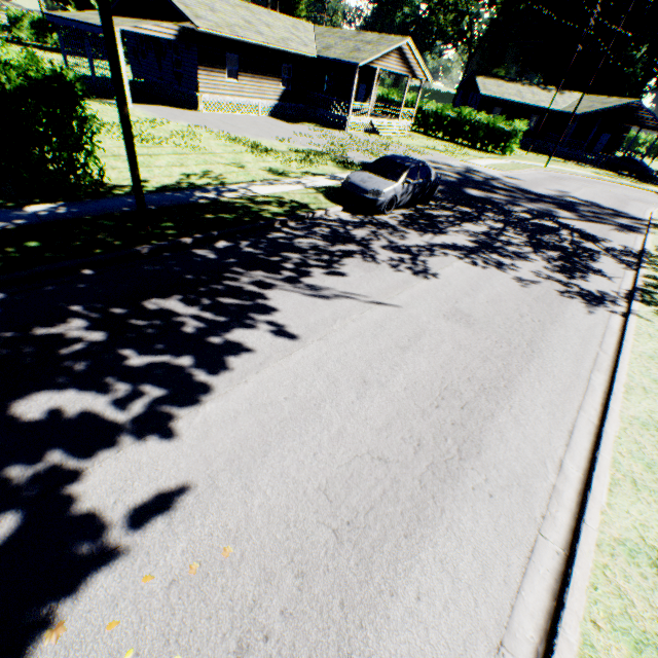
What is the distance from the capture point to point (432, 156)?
24578 millimetres

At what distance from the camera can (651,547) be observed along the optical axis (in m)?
3.87

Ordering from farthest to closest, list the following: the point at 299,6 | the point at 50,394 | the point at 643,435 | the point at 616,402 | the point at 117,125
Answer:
1. the point at 299,6
2. the point at 117,125
3. the point at 616,402
4. the point at 643,435
5. the point at 50,394

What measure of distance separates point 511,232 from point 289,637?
14.2m

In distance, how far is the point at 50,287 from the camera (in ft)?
19.4

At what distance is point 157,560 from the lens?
3086mm

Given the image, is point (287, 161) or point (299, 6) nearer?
point (287, 161)

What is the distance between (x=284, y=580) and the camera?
3133mm

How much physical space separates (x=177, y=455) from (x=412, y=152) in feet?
87.3

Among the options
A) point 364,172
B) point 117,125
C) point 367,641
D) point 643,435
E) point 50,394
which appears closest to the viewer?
point 367,641

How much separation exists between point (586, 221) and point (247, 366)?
19.2 meters

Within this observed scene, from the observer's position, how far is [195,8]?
20.6 metres

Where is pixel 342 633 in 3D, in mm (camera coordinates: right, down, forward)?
(123, 2693, 2906)

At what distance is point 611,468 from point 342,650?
4371 mm

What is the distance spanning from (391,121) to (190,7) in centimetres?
1742

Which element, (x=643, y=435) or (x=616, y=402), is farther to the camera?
(x=616, y=402)

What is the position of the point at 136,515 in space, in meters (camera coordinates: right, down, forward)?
(-1.96, 1.90, 3.34)

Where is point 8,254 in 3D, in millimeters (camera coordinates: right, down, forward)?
(-6095, -1419, 6262)

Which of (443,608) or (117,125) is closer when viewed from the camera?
(443,608)

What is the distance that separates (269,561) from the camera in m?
3.23

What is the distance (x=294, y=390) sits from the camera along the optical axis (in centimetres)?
496

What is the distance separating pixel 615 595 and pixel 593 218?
19.7 metres

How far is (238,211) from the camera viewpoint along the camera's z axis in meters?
9.80
